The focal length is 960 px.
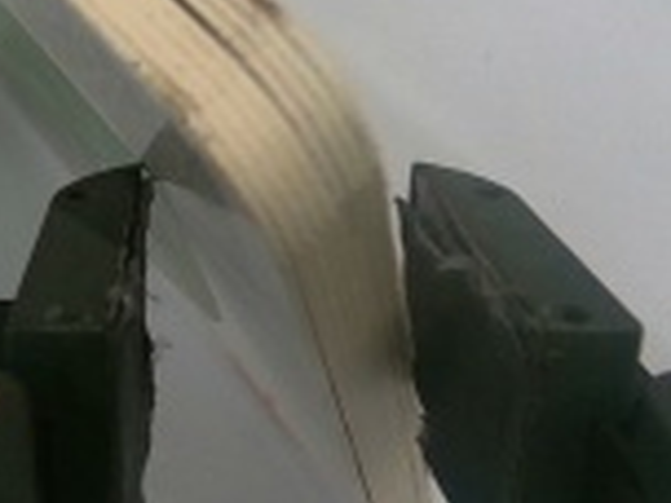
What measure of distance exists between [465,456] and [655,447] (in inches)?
0.74

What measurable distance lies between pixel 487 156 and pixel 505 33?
4.2cm

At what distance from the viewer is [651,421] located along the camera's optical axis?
74 millimetres

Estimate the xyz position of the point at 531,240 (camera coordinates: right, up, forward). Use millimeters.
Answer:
(17, 1, 88)

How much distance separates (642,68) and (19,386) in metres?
0.205

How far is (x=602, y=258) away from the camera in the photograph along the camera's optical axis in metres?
0.211

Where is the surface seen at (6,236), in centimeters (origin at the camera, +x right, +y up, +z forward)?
(-7.5, 0.3, 21.1)

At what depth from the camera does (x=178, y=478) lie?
0.591 ft

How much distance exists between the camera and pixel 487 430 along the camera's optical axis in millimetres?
82

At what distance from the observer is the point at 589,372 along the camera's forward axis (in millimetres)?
77

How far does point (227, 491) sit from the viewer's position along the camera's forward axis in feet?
0.588

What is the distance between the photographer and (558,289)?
0.265 ft

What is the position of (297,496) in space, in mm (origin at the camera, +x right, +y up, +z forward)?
(-8, -45, 179)

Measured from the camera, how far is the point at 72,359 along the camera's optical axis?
71 millimetres

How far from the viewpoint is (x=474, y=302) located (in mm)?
83
